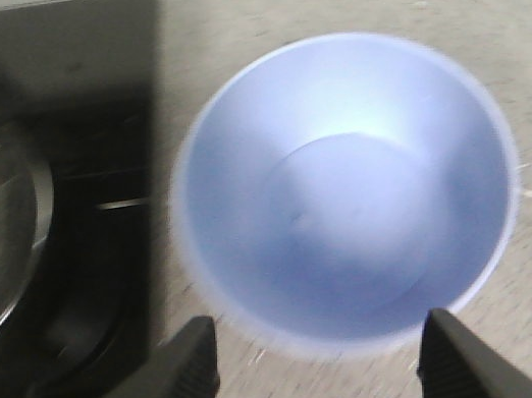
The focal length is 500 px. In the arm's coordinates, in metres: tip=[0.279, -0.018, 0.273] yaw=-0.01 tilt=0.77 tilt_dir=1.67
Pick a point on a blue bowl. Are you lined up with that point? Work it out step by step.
Blue bowl: at (343, 199)
Where the gripper would land if it went straight down: (360, 391)
Offset right in the image ≈ -0.002 m
Offset up in the image ≈ 0.104 m
Image right, in the arm's axes = (cos(yaw), sin(yaw)) = (cos(-0.01), sin(-0.01)) = (1.000, -0.010)
Image up, in the arm's axes = (-sin(yaw), cos(yaw)) = (0.010, 1.000)
Move = offset right × image right + offset up × image up = -0.002 × (1.000, -0.010) + 0.104 × (0.010, 1.000) = (-0.001, 0.104) m
New position = tip + move = (0.279, -0.018) + (-0.001, 0.104) = (0.278, 0.086) m
Length of the move = √((-0.001)² + 0.104²) = 0.104 m
Lined up (within 0.02 m)? 0.104 ≥ 0.02, so no
